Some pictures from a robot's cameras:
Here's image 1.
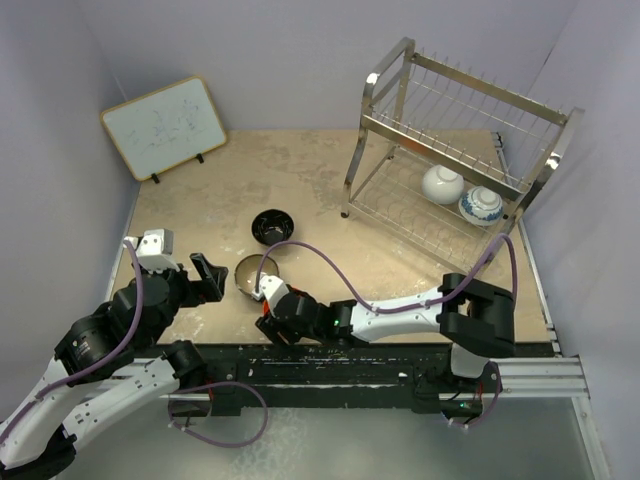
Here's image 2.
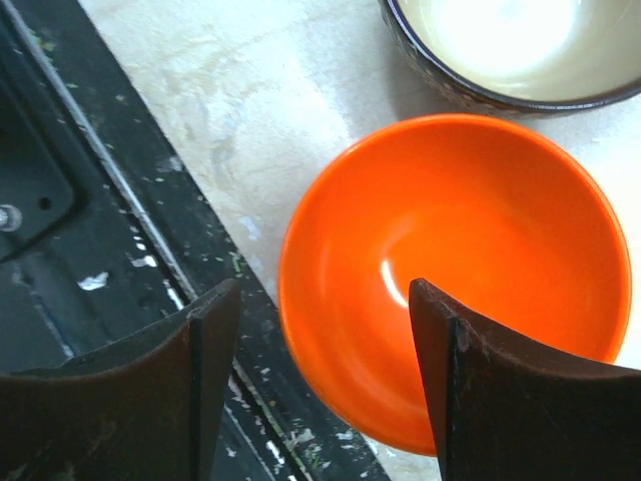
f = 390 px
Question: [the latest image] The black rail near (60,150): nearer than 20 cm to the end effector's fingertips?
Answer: yes

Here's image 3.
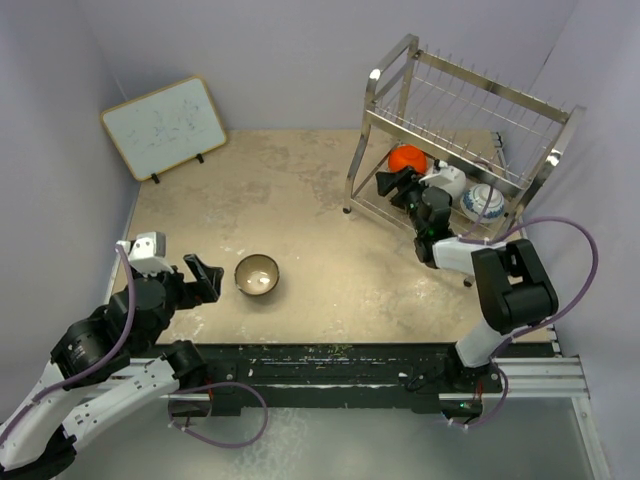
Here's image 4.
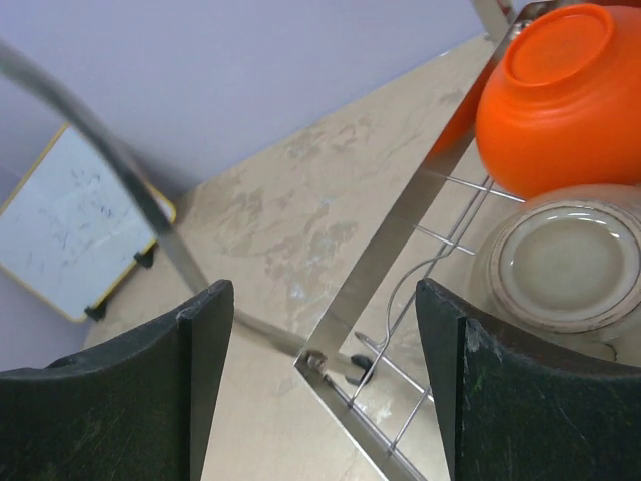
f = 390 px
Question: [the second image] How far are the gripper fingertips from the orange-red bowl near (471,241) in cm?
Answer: 6.1 cm

